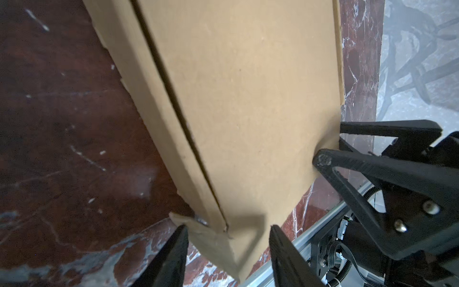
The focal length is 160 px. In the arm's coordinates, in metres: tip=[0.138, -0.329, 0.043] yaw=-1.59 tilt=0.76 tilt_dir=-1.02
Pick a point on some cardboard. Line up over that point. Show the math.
Cardboard: at (230, 70)
Spot straight below the gripper: (227, 236)
Offset right in the image: about -0.011 m
Offset up in the image: about 0.083 m
Image right, in the arm's axes = (cos(yaw), sin(yaw)) = (cos(-1.59), sin(-1.59)) = (-0.019, -1.000)
Image up, in the arm's axes = (-sin(yaw), cos(yaw)) = (1.000, -0.019)
Move = offset right * image right + offset up * image up = -0.011 * (-0.019, -1.000) + 0.083 * (1.000, -0.019) = (0.083, 0.009) m
New position = tip + move = (0.138, -0.329) + (0.083, 0.009) = (0.221, -0.320) m
Length of the move = sqrt(0.083^2 + 0.009^2) = 0.083 m
Lined up before moving (within 0.02 m)? 0.083 >= 0.02, so no
